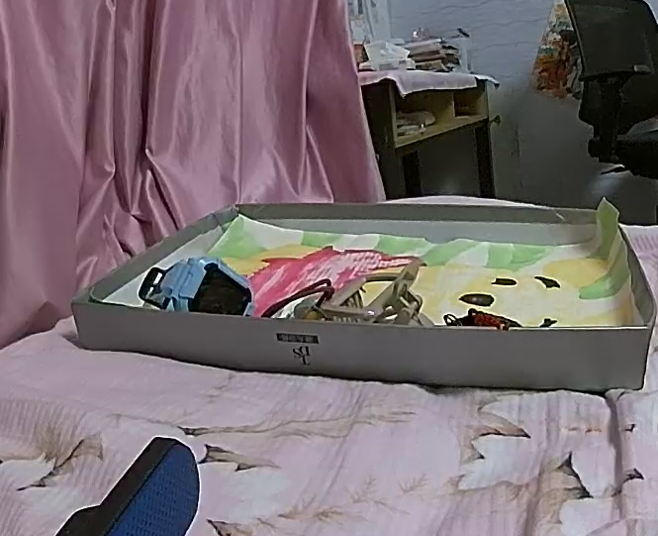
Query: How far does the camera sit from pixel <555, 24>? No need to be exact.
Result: 78 inches
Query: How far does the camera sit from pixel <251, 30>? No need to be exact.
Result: 46 inches
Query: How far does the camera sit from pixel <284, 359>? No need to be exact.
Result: 13 inches
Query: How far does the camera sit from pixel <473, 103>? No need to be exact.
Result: 80 inches
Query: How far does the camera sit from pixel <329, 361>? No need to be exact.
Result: 12 inches
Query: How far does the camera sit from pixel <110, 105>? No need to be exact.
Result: 29 inches
